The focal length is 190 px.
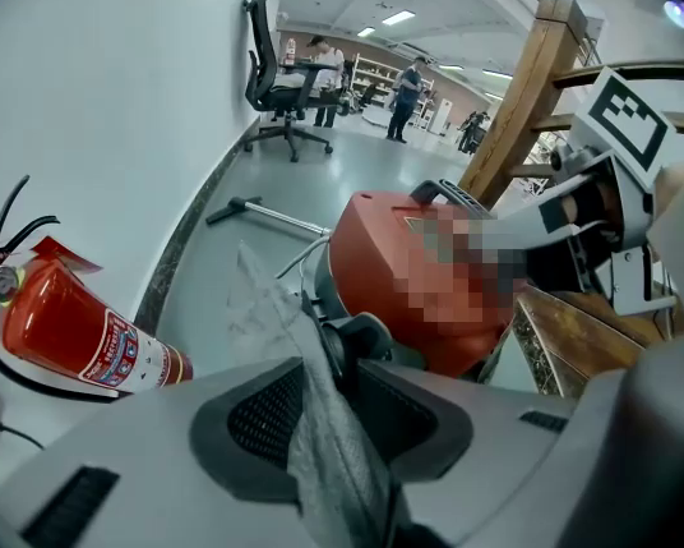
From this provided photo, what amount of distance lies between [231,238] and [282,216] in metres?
0.21

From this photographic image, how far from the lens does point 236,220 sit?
2.287 ft

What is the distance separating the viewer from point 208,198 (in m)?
0.73

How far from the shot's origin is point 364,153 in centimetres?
158.7

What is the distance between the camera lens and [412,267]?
0.425ft

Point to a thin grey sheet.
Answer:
(329, 456)

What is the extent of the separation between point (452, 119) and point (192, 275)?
240.55 inches

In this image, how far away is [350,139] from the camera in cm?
179.7

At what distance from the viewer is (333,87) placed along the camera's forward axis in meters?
0.94

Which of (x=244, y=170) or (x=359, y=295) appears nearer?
(x=359, y=295)

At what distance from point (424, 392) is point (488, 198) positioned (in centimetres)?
101.6

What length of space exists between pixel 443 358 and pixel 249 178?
1155 mm

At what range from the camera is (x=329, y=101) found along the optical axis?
0.98 m

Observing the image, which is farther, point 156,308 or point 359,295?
point 156,308

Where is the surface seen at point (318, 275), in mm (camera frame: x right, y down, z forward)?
(-28, 2, 224)

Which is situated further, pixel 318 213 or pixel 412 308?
pixel 318 213

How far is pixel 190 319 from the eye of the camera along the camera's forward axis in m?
0.44

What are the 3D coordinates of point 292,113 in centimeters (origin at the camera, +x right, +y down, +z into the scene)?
(-34.7, -118.9, 113.0)

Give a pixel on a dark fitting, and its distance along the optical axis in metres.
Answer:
(360, 334), 0.112 metres
